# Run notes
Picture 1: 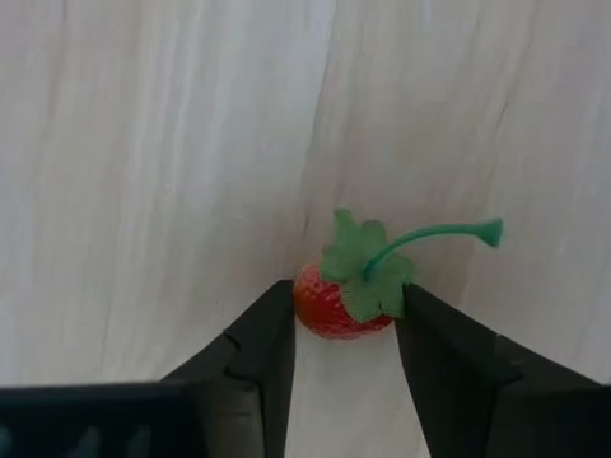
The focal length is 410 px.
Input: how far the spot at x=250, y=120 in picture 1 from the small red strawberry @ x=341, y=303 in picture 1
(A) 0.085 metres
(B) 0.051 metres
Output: B
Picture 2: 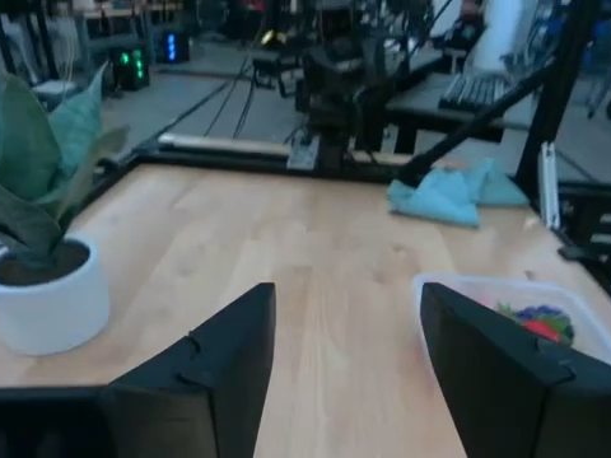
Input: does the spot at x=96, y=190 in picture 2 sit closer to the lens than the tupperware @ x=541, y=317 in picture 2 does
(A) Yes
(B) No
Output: B
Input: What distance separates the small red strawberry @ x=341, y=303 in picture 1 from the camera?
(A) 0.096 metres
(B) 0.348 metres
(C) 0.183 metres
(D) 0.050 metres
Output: A
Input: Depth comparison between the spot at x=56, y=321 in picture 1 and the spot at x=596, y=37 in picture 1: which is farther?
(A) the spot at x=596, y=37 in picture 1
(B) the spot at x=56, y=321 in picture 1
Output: B
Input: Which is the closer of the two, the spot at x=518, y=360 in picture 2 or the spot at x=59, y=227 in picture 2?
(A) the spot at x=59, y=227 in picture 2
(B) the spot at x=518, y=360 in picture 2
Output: B
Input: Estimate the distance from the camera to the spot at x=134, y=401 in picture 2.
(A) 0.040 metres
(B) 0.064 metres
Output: A
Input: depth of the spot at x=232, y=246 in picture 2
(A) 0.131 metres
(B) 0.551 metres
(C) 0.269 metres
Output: B
